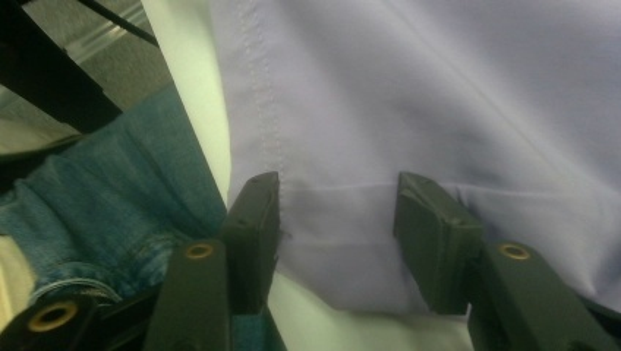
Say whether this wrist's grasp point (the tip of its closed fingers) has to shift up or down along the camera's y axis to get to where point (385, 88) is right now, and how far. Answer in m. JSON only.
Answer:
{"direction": "up", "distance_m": 0.035}

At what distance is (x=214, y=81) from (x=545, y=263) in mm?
136

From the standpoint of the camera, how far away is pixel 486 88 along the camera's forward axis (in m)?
0.10

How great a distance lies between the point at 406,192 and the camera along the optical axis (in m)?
0.09

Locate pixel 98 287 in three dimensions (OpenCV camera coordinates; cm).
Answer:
(-11.0, 5.8, 16.5)

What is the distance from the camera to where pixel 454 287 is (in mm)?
68

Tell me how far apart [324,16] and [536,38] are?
69 mm

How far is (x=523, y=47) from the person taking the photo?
102 millimetres

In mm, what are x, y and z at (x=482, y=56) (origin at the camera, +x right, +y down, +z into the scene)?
(57, -39, 104)

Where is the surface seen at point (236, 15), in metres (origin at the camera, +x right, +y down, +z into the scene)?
(-0.030, -0.065, 0.128)

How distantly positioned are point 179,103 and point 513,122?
0.726ft

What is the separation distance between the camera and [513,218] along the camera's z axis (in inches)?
3.62

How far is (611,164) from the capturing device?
0.300 feet

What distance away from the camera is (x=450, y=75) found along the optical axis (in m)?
0.10

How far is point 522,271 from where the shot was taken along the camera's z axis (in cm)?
5.9

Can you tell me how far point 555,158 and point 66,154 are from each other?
30.5 cm

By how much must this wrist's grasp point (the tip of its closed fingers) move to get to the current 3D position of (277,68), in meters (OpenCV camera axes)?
(-0.020, -0.045, 0.001)

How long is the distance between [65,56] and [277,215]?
0.35 metres

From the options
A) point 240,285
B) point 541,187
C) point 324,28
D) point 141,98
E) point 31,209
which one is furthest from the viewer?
point 141,98

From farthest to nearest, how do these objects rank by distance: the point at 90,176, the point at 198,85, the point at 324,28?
the point at 90,176, the point at 198,85, the point at 324,28

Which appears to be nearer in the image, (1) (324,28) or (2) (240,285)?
(2) (240,285)

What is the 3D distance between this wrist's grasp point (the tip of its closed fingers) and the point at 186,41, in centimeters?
10.7

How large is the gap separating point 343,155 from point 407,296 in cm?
4.5

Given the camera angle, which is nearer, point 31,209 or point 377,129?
point 377,129

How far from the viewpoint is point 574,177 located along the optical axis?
0.09 metres

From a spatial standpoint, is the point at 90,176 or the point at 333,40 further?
the point at 90,176

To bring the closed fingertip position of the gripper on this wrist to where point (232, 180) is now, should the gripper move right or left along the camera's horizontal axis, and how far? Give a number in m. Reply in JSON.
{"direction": "left", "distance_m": 0.037}
